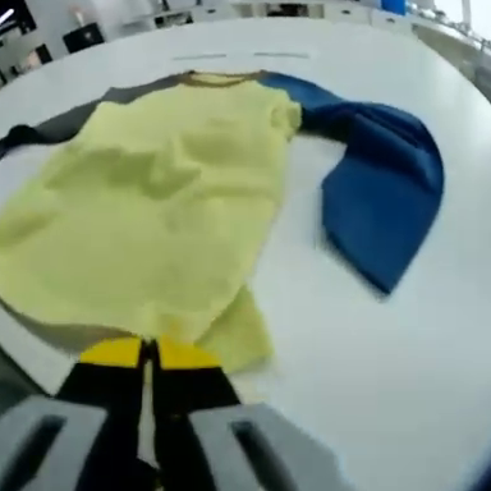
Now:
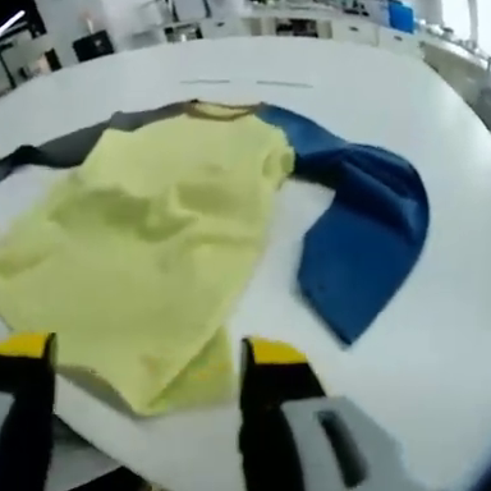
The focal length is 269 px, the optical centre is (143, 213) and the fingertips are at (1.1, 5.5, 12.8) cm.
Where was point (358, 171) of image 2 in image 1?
[369, 122]
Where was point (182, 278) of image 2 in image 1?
[194, 233]
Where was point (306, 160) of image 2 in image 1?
[313, 113]
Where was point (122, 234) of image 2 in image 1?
[124, 194]
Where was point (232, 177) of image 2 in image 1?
[239, 127]
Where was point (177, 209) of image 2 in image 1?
[182, 161]
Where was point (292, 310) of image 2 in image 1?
[319, 261]
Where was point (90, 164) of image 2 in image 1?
[85, 132]
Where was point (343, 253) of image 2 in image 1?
[364, 203]
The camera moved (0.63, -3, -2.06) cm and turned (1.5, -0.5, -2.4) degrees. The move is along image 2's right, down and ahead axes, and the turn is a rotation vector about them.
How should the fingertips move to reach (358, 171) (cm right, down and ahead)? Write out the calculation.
In image 1: (369, 122)
Lens distortion: too large to triangulate
Estimated depth ≈ 18.2 cm
Right of the camera ≈ 19.2 cm
Down from the camera ≈ -3.8 cm
From the fingertips = (right, down, depth) - fingertips = (19.2, -3.8, 18.2) - (1.1, 5.5, 12.8) = (18.1, -9.3, 5.4) cm
Would closing now pinch that exact spot? no
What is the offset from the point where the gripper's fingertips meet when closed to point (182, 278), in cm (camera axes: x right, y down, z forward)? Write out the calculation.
In image 1: (194, 233)
Lens distortion: small
Without the rotation = (194, 233) rotated by (-1.5, 0.5, 2.4) degrees = (196, 242)
Shift in y = 242 - 278 = -36 px
Pixels from centre = 242 - 213 = 29 px
Depth = (focal length · move down - pixels from centre · move ahead) / shift = (269 · (-3) - 29 · (-2.06)) / (-36) = (-807 - (-59.74)) / (-36) = -747.26 / (-36) = 20.8 cm
Right of the camera = (x - centre x) · depth / focal length = (182 - 143) · 20.8 / 269 = 3.0 cm
Down from the camera = (y - centre y) · depth / focal length = (278 - 213) · 20.8 / 269 = 5.0 cm
From the fingertips = (right, down, depth) - fingertips = (3.0, 5.0, 20.8) - (1.1, 5.5, 12.8) = (1.9, -0.5, 8.0) cm
Would closing now pinch that exact spot? no
